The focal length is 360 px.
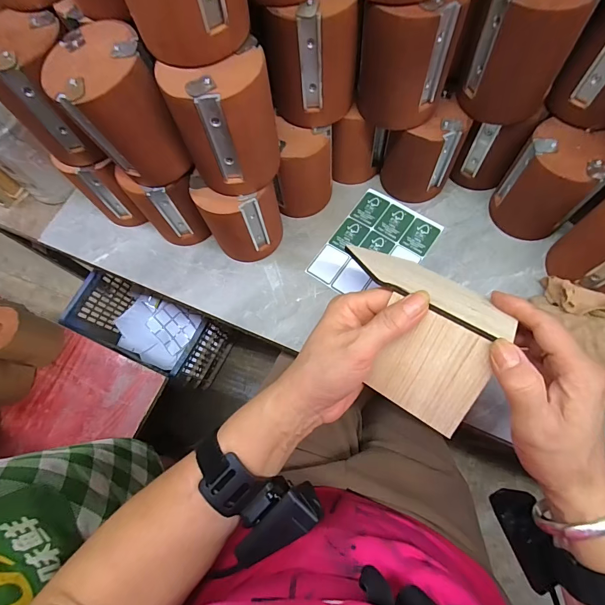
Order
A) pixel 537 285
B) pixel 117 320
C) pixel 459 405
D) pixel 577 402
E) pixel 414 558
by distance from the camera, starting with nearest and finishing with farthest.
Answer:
pixel 577 402 → pixel 459 405 → pixel 414 558 → pixel 537 285 → pixel 117 320

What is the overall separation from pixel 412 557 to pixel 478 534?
0.151 metres

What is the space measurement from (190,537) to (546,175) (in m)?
0.418

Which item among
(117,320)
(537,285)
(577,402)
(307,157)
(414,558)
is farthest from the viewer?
(117,320)

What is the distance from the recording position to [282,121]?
0.361m

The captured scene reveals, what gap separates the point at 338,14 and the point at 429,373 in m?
0.277

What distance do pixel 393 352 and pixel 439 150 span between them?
0.688 feet

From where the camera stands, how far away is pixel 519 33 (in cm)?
27.1

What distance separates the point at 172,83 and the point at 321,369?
0.227 m

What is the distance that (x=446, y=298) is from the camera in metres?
0.276

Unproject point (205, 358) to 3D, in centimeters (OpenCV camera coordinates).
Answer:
(-26.4, 15.2, 98.0)

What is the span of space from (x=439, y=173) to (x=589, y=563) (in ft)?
1.162

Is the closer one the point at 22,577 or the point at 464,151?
the point at 22,577

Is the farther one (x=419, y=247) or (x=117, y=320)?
(x=117, y=320)

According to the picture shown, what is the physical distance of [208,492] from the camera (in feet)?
0.852

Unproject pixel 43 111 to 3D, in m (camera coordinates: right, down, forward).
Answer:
(-0.222, -0.164, 0.308)

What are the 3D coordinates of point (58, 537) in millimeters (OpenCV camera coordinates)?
(-240, 231, 353)

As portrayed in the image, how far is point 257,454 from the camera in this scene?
0.269 m

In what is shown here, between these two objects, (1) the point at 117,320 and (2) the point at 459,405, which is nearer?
(2) the point at 459,405

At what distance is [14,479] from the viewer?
0.375m

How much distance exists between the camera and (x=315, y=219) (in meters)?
0.438

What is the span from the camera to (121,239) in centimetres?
44.9

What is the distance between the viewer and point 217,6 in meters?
0.229
